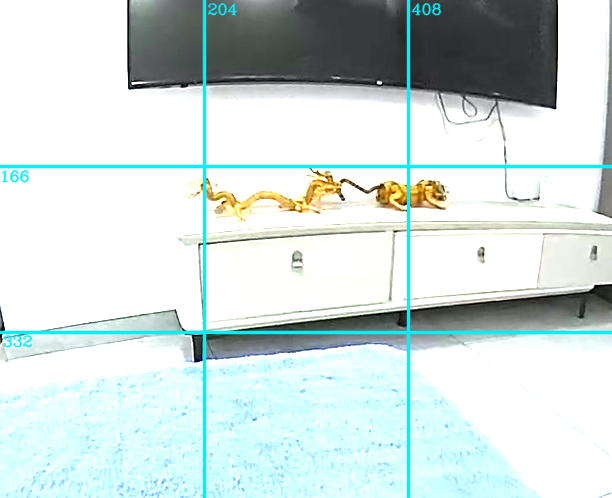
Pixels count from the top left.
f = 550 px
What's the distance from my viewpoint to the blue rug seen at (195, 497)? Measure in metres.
0.34 meters.
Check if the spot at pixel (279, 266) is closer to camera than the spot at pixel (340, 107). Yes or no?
Yes.
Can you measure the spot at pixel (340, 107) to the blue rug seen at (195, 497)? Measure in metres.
1.62 meters.
